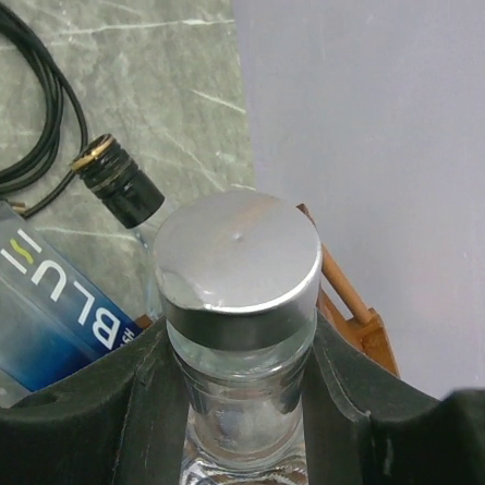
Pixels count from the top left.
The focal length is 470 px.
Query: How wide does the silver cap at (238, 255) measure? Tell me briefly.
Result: That'd be about 3.3 cm.
